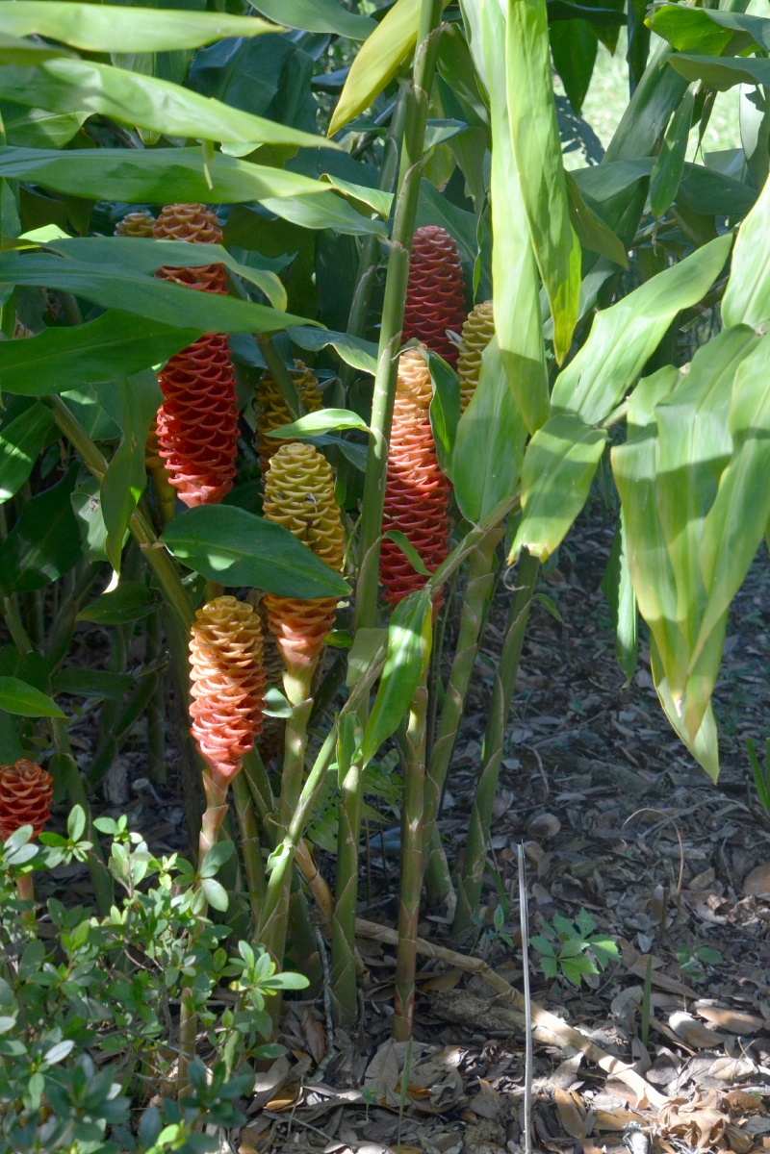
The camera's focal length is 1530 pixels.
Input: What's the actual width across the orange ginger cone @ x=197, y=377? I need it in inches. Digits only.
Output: 2.4
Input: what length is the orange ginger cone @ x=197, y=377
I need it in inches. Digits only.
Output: 9.3
